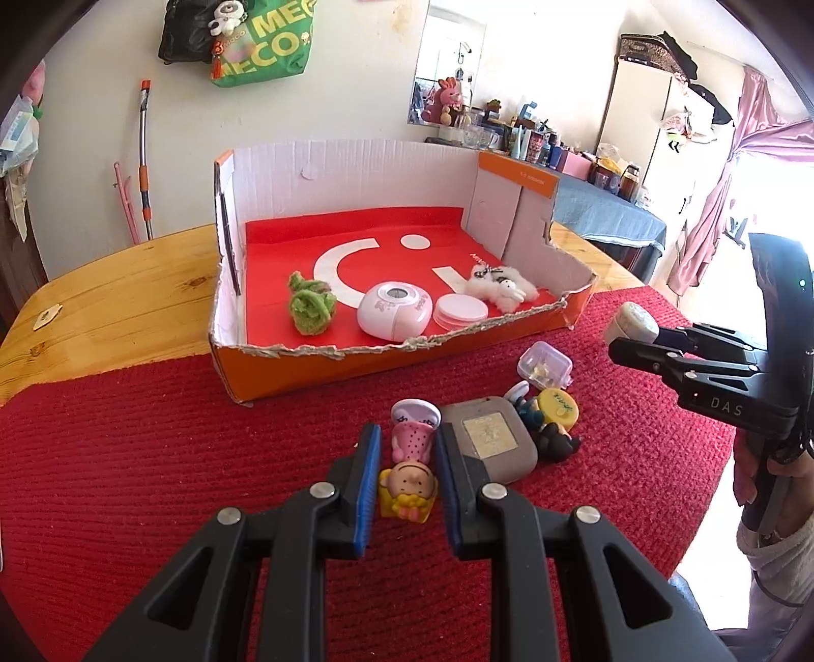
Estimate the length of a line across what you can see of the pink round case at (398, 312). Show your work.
True size ≈ 4.5 cm
Endpoints: (361, 300), (428, 322)
Apparent size = sqrt((428 - 361)^2 + (322 - 300)^2) = 71 px
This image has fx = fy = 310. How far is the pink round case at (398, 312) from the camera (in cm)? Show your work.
Depth = focal length * true size / apparent size = 310 * 4.5 / 71 = 19.6 cm
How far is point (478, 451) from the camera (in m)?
0.138
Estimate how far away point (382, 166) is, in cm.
28.9
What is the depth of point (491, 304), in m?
0.249
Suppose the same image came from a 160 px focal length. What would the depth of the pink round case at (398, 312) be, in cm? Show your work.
Depth = focal length * true size / apparent size = 160 * 4.5 / 71 = 10.1 cm
